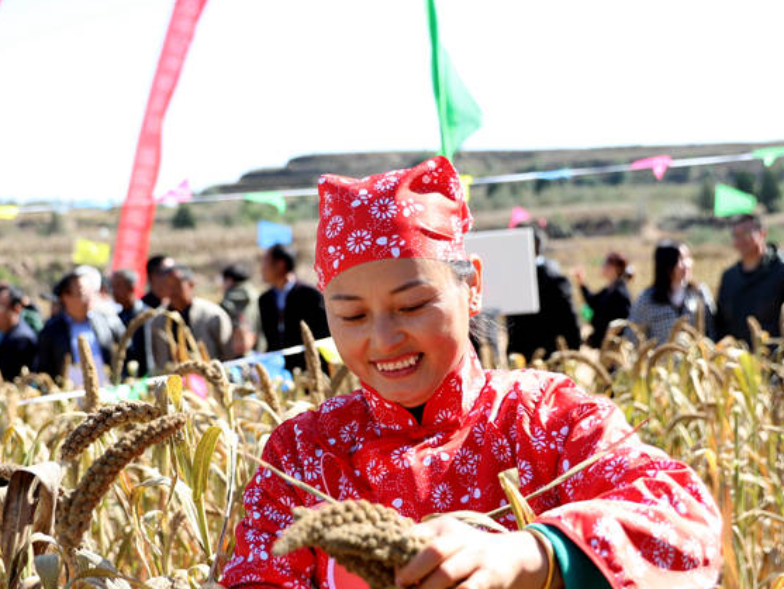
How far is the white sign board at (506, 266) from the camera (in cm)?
429.3
